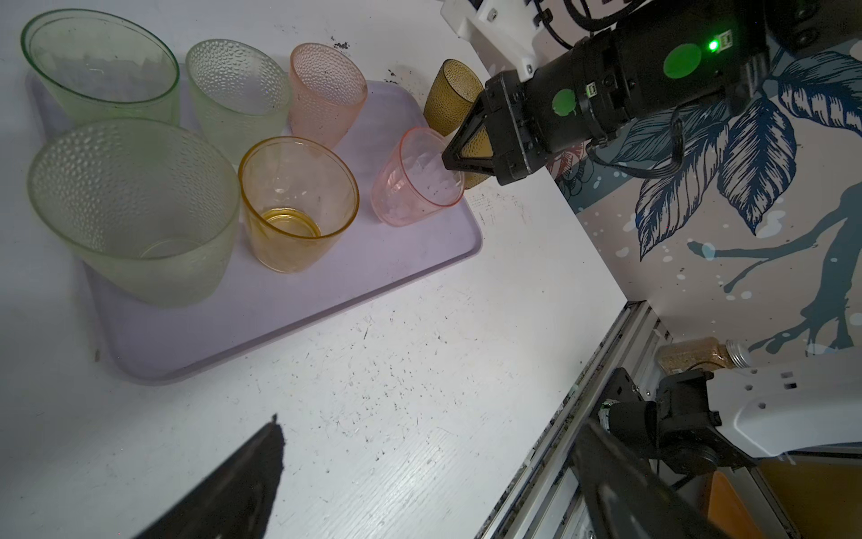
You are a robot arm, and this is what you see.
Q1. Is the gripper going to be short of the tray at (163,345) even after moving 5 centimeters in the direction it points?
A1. Yes

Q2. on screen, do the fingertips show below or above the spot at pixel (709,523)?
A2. Above

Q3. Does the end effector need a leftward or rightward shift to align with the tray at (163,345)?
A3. Left

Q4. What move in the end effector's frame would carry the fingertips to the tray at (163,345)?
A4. Left: 19.2 centimeters, down: 6.2 centimeters, forward: 11.3 centimeters

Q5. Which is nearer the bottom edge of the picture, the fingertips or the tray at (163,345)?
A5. The fingertips

